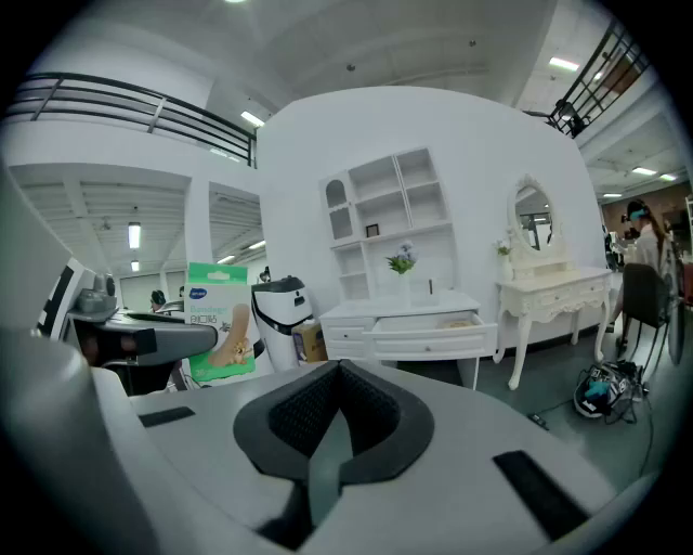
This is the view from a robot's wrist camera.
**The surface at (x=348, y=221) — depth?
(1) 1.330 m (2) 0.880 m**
(1) 1.330 m

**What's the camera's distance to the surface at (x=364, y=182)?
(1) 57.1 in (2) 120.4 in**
(1) 57.1 in

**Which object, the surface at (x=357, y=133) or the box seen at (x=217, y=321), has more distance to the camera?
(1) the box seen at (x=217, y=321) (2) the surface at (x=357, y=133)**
(2) the surface at (x=357, y=133)

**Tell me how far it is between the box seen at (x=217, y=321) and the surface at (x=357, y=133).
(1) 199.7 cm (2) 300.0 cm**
(1) 199.7 cm

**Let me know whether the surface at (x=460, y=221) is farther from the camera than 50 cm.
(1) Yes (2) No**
(1) Yes

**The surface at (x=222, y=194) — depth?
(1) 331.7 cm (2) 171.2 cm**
(2) 171.2 cm

